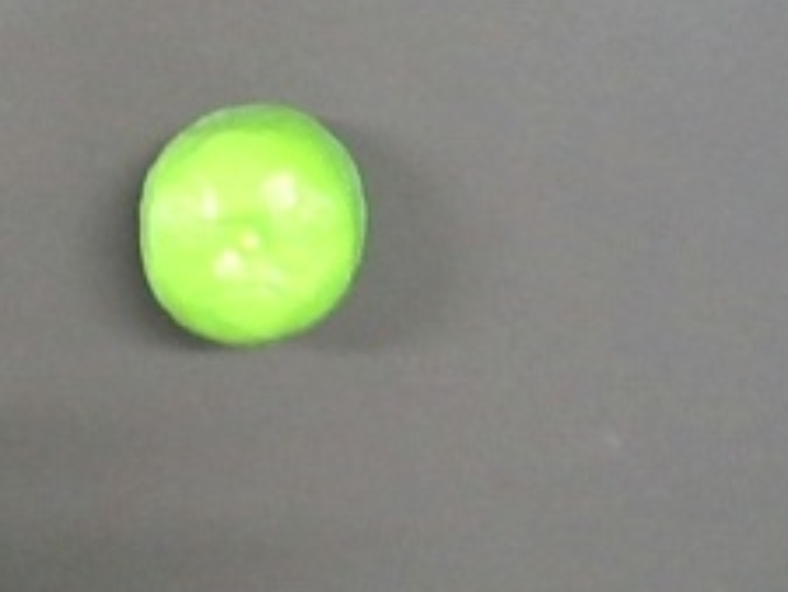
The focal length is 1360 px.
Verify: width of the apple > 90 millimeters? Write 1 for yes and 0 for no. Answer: 0
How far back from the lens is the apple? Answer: The apple sits 414 millimeters from the camera.
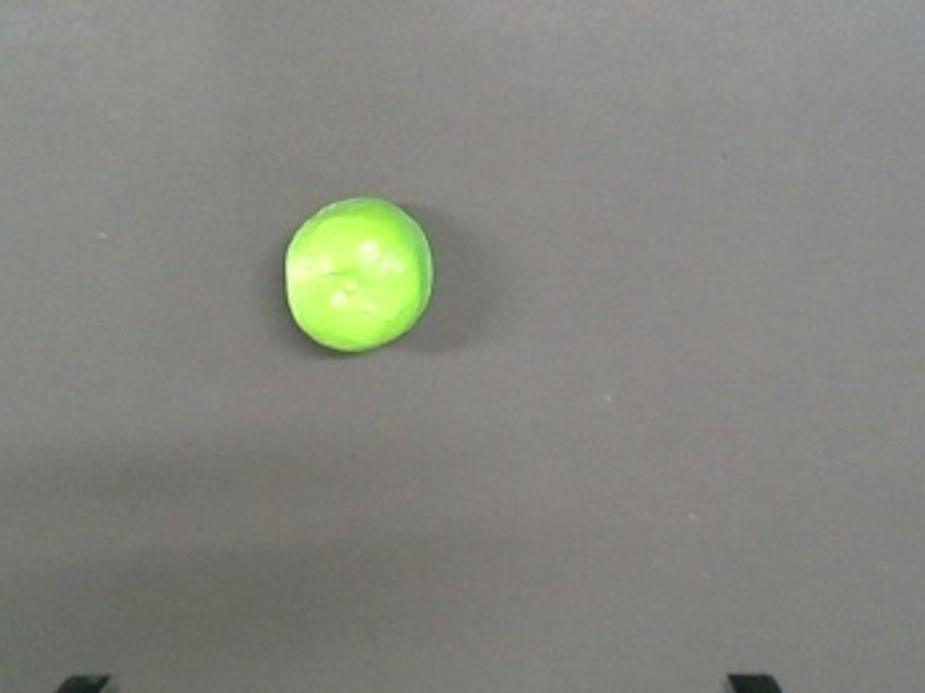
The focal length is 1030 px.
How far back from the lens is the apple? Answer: The apple sits 496 millimeters from the camera.
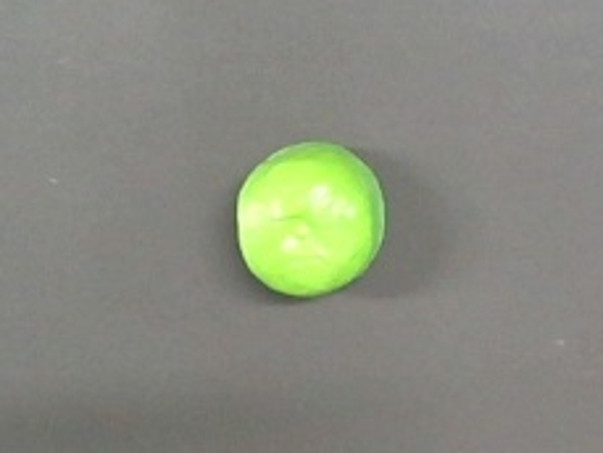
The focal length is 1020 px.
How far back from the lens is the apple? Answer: The apple sits 491 millimeters from the camera.
